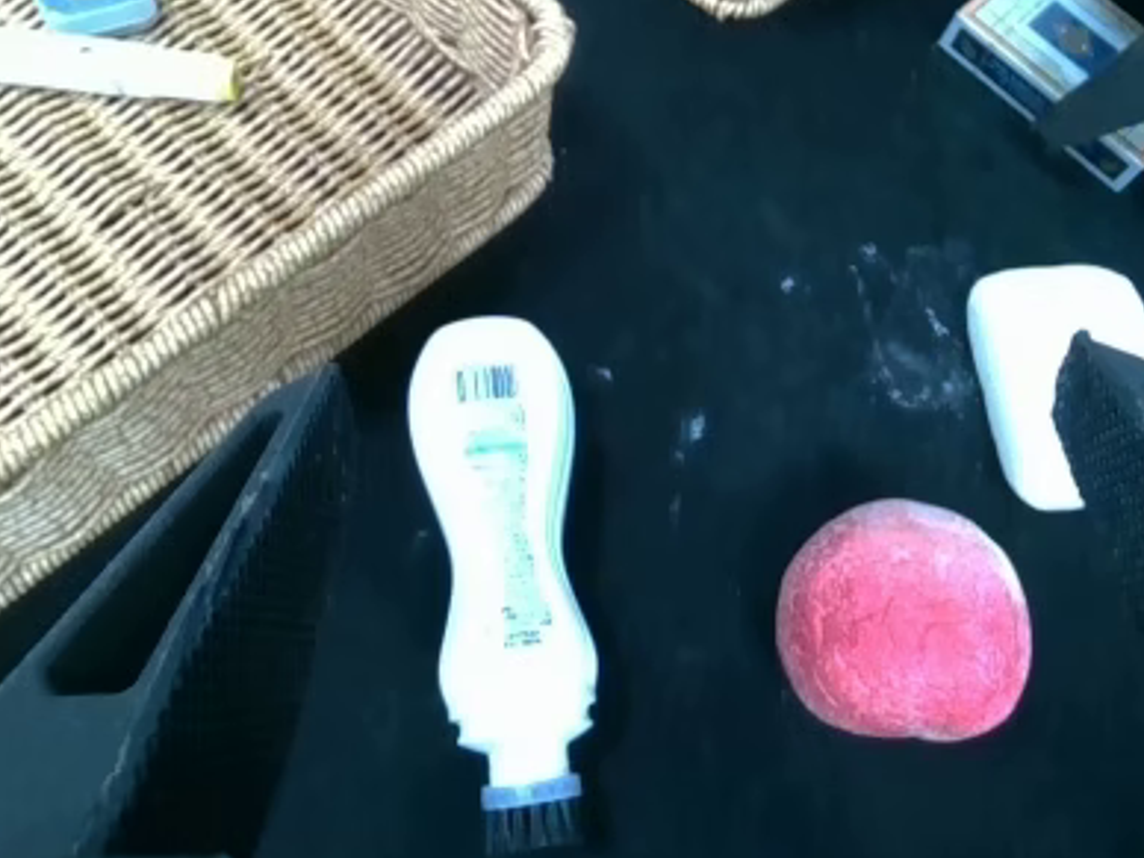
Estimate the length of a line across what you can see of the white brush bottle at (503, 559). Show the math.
Physical span: about 13.7 cm
Opposite edges: (481, 316), (527, 806)
Span in pixels = sqrt((527 - 481)^2 + (806 - 316)^2) = 492 px
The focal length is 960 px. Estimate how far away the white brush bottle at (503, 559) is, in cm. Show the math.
Depth = focal length * physical span / span in pixels = 960 * 13.7 / 492 = 26.7 cm
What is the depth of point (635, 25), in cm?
37.9
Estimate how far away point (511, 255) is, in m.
0.334
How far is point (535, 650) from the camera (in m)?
0.250
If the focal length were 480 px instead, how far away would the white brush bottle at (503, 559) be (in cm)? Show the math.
Depth = focal length * physical span / span in pixels = 480 * 13.7 / 492 = 13.4 cm
